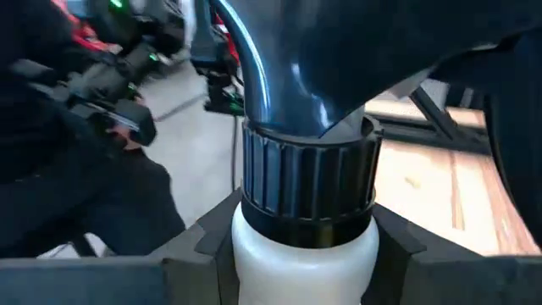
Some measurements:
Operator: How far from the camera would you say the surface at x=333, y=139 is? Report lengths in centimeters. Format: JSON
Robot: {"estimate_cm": 6.0}
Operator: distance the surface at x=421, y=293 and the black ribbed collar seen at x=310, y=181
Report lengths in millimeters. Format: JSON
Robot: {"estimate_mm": 33}
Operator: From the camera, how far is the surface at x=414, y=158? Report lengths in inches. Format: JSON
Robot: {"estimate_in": 18.0}
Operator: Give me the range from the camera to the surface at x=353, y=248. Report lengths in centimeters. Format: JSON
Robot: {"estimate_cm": 6.6}
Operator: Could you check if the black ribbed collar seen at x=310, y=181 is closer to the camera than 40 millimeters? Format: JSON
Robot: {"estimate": false}
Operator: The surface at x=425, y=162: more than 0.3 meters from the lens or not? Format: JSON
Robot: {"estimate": true}
